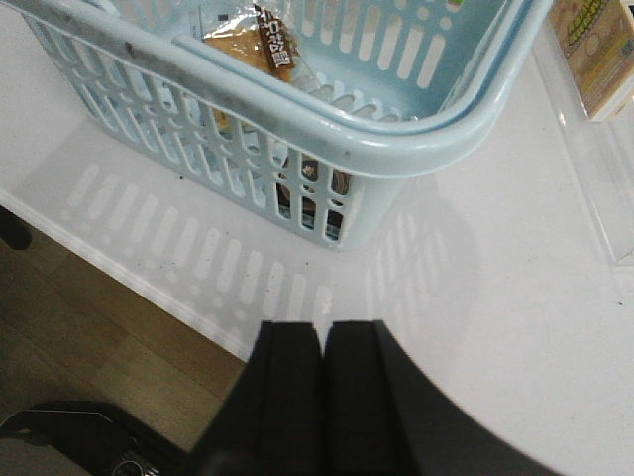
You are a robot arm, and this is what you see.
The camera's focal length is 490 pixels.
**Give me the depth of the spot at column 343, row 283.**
Depth: 14.6 inches.

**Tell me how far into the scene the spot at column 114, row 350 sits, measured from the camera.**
Somewhere near 41.4 inches.

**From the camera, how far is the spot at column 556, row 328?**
Its depth is about 14.5 inches.

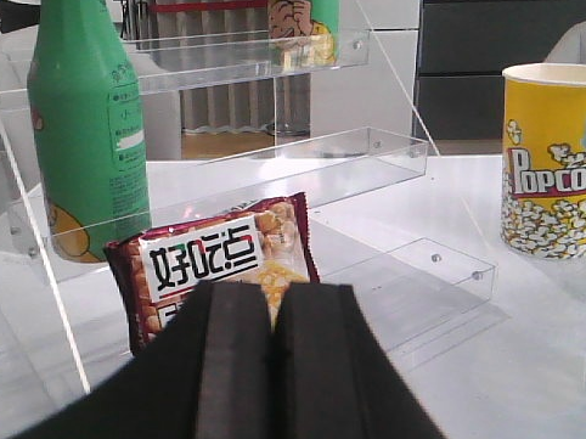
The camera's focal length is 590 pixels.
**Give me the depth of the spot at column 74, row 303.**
Depth: 21.0 inches.

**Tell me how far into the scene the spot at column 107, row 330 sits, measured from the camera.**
Somewhere near 19.4 inches.

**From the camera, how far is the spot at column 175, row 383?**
Its depth is about 3.1 inches.

